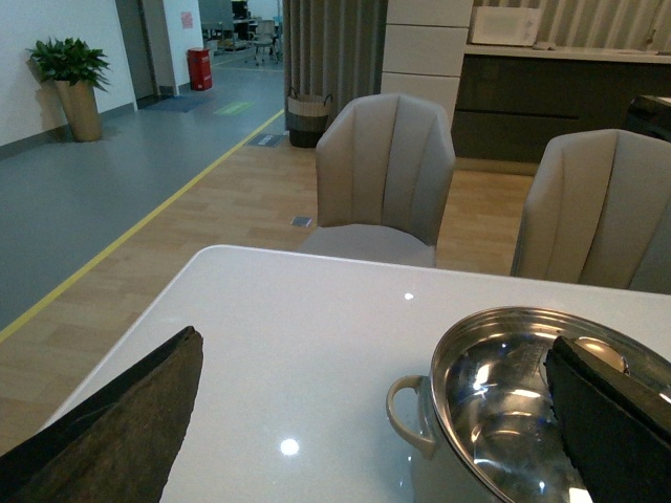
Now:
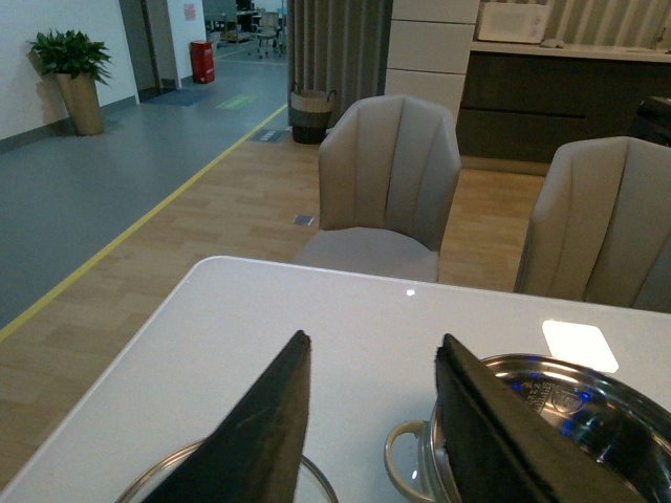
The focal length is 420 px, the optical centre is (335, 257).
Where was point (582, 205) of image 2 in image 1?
[574, 196]
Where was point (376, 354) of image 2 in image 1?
[375, 332]
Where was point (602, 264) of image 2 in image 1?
[595, 254]
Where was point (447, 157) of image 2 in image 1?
[441, 152]
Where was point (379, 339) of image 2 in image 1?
[377, 318]
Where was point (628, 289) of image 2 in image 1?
[621, 278]
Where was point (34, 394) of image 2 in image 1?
[35, 392]
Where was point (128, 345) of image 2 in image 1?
[133, 325]
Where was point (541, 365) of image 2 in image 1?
[532, 326]
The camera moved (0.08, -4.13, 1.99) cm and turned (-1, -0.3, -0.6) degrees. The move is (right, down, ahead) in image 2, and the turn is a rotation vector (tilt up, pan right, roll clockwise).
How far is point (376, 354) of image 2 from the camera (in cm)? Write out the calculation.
Same point in image 1: (375, 332)
Lens distortion: small
With the camera's turn undone = (375, 332) rotated by (1, 0.3, 0.6) degrees = (376, 325)
Disparity in y = 325 - 354 = -29 px
Pixels from centre = 325 - 257 = 68 px
Depth = (focal length × move down - pixels from centre × move ahead) / disparity = (420 × (-4.13) - 68 × 1.99) / (-29) = (-1734.6 - 135.32) / (-29) = -1869.92 / (-29) = 64.5 cm
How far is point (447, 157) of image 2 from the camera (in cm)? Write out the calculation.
Same point in image 1: (441, 152)
Lens distortion: small
With the camera's turn undone = (441, 152) rotated by (1, 0.3, 0.6) degrees = (445, 145)
Disparity in y = 145 - 157 = -12 px
Pixels from centre = 145 - 257 = -112 px
Depth = (focal length × move down - pixels from centre × move ahead) / disparity = (420 × (-4.13) - (-112) × 1.99) / (-12) = (-1734.6 - (-222.88)) / (-12) = -1511.72 / (-12) = 126.0 cm
